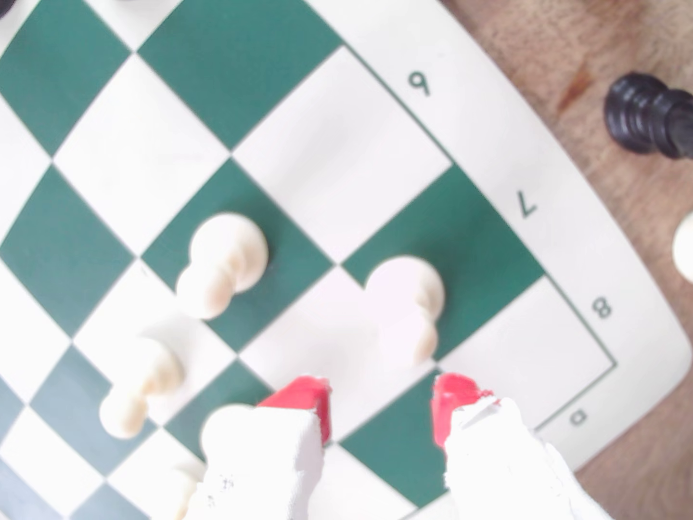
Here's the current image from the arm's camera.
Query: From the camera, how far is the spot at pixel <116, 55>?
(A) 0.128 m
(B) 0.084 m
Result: A
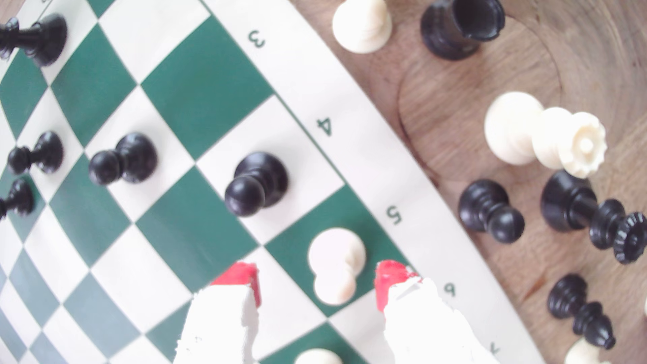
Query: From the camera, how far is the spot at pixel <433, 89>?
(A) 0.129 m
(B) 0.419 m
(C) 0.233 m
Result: A
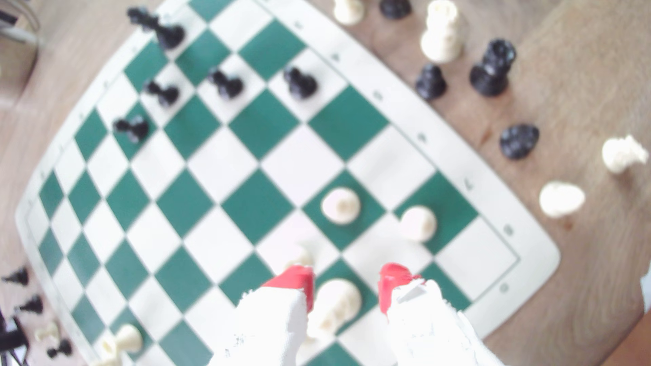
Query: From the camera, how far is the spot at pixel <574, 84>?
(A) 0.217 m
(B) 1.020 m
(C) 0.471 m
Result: A
